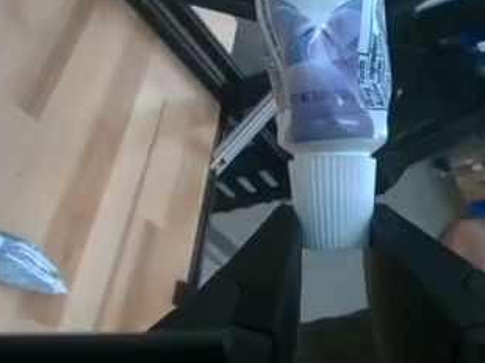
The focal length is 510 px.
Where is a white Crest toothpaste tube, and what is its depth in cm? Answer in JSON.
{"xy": [321, 16], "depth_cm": 10.3}
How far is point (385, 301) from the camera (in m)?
0.08
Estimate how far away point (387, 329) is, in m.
0.08
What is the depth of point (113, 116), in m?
0.53
